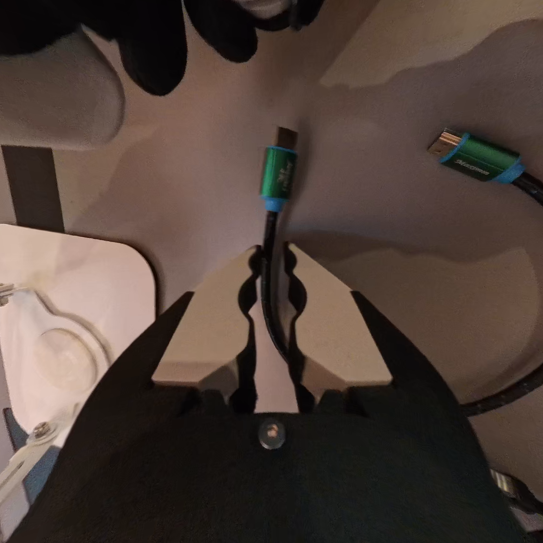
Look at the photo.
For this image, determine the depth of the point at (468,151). ~11.3 centimetres.
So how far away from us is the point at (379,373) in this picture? ~6.5 centimetres.
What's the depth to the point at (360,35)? ~12.3 centimetres.
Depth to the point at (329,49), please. ~12.7 centimetres.
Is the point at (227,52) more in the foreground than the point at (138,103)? Yes.
